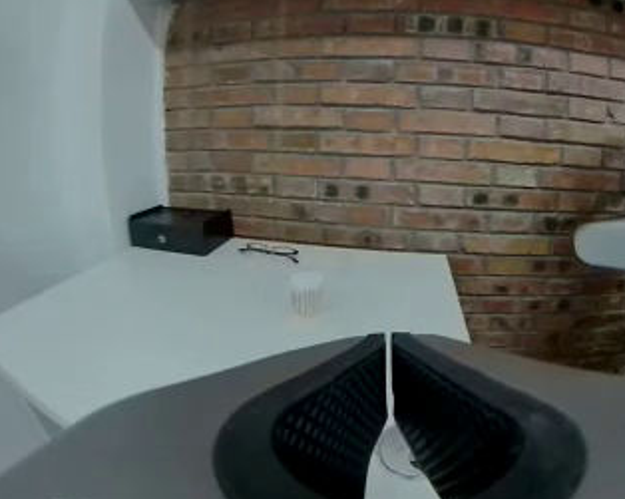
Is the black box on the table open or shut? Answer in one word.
Shut
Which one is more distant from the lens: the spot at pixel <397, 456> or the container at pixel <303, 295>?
the container
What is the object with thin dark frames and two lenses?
It is a pair of eyeglasses.
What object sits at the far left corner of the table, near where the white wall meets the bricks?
A black box
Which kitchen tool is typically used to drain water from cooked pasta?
A colander
